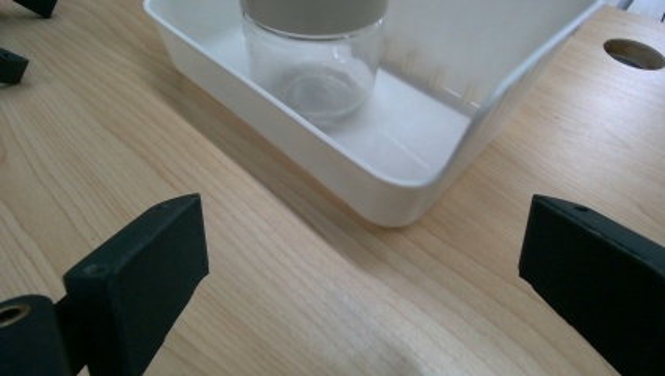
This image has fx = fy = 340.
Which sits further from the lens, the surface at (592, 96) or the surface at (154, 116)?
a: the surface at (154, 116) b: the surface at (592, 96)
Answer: b
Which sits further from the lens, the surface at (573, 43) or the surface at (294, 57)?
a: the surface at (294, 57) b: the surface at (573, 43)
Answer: b
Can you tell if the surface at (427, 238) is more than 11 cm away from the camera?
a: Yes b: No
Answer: a
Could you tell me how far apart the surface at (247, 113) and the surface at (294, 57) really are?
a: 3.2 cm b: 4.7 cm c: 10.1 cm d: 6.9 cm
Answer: b
